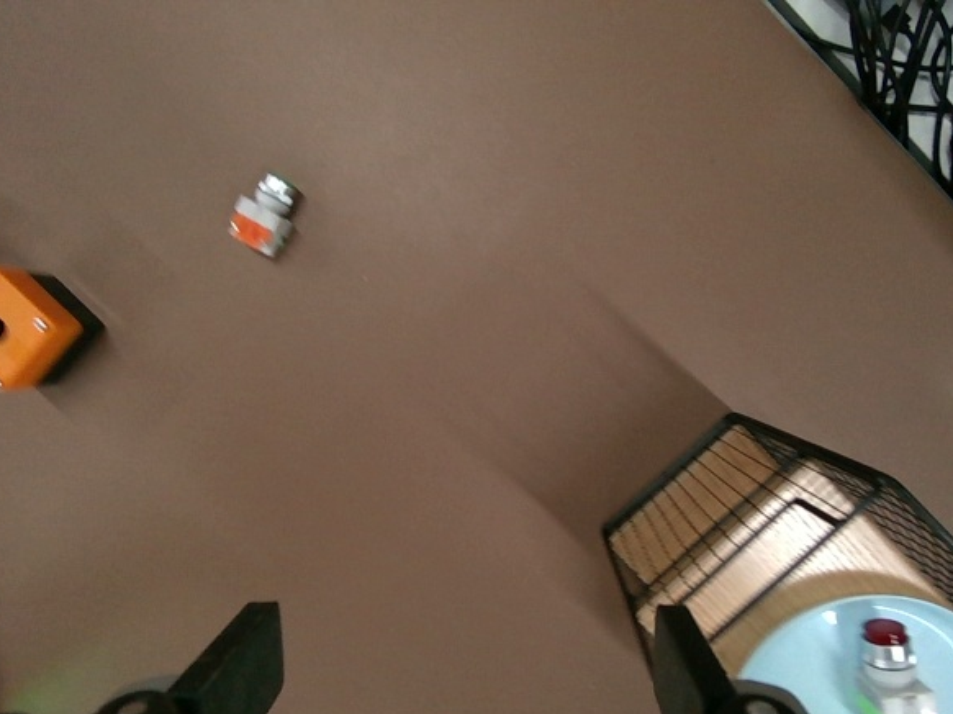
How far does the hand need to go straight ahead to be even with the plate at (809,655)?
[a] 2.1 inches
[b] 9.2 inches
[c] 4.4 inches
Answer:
b
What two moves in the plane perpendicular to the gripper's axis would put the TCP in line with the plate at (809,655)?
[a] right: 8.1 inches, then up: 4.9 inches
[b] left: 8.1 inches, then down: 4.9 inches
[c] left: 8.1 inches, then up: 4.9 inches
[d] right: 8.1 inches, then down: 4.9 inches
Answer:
d
